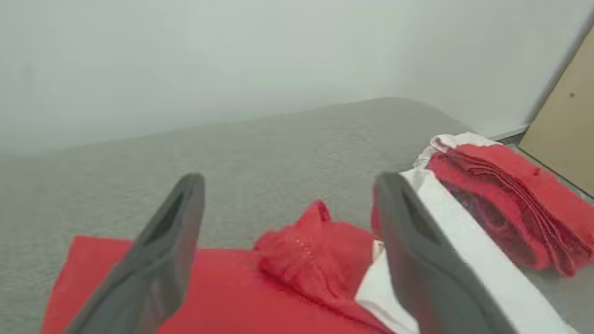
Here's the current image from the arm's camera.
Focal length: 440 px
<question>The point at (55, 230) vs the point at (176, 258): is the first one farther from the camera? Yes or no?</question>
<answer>Yes</answer>
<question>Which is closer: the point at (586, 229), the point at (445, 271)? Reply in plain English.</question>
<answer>The point at (445, 271) is nearer the lens.</answer>
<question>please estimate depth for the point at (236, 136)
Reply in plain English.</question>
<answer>The depth is 38.7 centimetres.</answer>
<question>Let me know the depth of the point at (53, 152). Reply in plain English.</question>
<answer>31.2 centimetres from the camera.</answer>
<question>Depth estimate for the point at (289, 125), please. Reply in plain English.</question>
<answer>That's 43.0 centimetres.</answer>
